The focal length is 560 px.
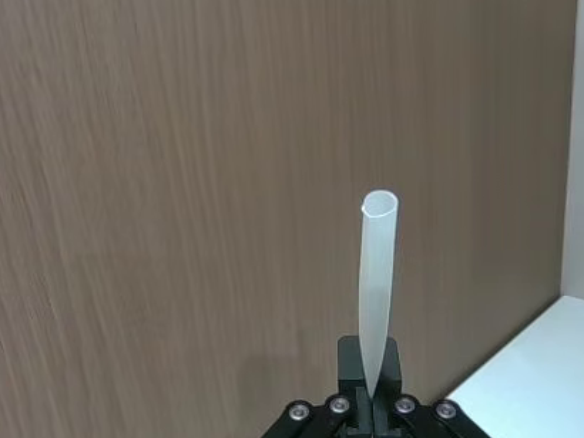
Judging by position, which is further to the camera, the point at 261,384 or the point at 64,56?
the point at 261,384

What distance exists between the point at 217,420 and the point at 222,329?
0.06 m

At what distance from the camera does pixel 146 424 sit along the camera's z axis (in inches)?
12.23

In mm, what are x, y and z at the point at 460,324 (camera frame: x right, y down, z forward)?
(167, 105, 539)

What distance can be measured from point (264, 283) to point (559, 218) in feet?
1.55

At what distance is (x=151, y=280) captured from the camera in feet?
0.97

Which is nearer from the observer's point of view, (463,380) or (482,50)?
(482,50)

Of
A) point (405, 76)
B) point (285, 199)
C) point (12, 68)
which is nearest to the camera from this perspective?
point (12, 68)

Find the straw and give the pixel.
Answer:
[376, 292]

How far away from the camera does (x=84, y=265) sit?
0.27m

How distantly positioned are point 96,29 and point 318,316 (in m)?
0.23

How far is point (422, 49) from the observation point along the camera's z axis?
16.23 inches

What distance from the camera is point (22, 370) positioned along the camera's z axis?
261mm

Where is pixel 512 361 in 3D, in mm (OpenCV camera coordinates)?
(242, 157, 592)

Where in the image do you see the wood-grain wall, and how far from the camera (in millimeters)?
(178,171), 296 millimeters

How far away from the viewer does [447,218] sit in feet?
1.58

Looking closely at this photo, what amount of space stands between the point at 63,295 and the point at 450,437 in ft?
0.63

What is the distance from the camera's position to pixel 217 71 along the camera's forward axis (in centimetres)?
30.0

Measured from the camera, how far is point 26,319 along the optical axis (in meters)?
0.26
